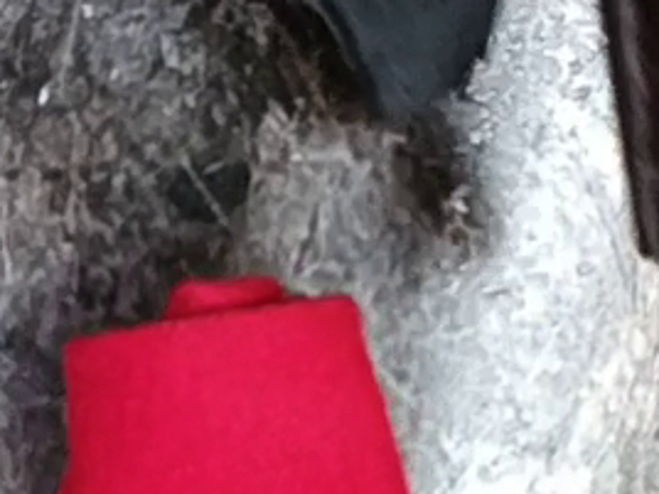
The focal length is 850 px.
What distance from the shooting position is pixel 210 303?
0.075 metres

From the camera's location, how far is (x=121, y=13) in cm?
9.7

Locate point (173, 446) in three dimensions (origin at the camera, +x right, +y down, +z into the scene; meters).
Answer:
(-0.013, 0.016, 0.068)

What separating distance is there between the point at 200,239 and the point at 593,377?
5.3 cm

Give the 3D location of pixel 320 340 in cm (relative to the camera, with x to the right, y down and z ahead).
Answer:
(-0.1, 0.8, 7.5)

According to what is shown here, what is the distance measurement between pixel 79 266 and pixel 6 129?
0.019 m

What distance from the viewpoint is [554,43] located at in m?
0.107

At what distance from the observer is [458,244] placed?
10.3 cm

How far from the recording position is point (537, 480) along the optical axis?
0.104 meters

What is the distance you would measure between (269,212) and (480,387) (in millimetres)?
34

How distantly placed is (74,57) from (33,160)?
0.013m

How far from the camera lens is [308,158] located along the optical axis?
101 millimetres

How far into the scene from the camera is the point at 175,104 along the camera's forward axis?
9.8 centimetres

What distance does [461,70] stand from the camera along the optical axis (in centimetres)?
9.8

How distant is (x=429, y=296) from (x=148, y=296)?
3.4 cm

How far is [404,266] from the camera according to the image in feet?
0.334

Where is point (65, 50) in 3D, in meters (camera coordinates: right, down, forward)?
(-0.031, -0.024, 0.096)

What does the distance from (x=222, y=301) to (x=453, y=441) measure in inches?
1.60
